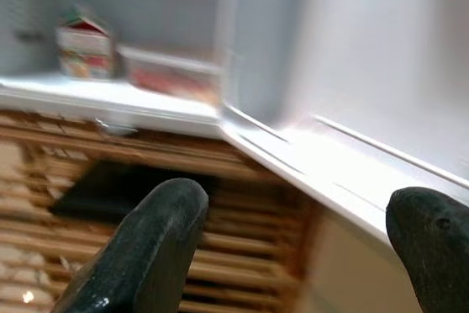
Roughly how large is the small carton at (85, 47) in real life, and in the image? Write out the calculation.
Physical span: about 10.3 cm
Opposite edges: (83, 8), (87, 79)
Span in pixels = sqrt((87 - 83)^2 + (79 - 8)^2) = 71 px
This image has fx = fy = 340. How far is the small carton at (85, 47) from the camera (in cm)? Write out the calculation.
Depth = focal length * physical span / span in pixels = 340 * 10.3 / 71 = 49.3 cm
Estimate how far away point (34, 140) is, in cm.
43.9
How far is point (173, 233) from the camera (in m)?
0.072
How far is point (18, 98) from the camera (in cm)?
48.1
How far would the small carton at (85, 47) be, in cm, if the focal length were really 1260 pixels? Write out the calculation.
Depth = focal length * physical span / span in pixels = 1260 * 10.3 / 71 = 182.8 cm
